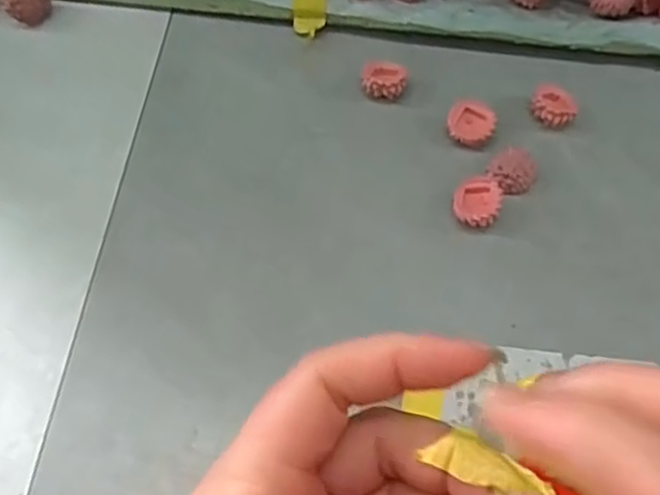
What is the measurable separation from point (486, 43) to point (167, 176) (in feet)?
0.530

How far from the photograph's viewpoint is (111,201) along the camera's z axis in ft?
0.901

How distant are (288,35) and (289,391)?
7.99 inches

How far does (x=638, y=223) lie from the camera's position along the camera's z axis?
26.2 cm

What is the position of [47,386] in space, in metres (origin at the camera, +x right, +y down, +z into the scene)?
(-0.098, 0.048, 0.238)

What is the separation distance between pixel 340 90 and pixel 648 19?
14.6 centimetres

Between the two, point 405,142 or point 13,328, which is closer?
point 13,328

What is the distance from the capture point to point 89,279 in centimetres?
25.9

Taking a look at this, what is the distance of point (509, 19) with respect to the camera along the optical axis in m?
0.301

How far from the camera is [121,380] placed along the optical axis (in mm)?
239

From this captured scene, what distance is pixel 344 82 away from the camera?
0.301m

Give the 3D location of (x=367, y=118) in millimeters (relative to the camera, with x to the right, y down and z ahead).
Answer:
(17, -57, 293)

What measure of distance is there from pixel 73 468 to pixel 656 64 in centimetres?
30.0

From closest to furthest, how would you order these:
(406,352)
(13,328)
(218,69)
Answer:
(406,352), (13,328), (218,69)

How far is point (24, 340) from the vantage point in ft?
0.804

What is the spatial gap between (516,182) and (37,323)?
7.52 inches

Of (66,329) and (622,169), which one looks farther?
(622,169)

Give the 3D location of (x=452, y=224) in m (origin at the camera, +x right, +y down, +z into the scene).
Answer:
(0.049, -0.010, 0.265)

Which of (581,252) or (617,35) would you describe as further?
(617,35)

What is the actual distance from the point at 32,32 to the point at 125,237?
127 millimetres

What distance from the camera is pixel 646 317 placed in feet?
0.795

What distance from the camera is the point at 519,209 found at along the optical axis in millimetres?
267

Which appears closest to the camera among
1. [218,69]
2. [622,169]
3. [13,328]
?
[13,328]
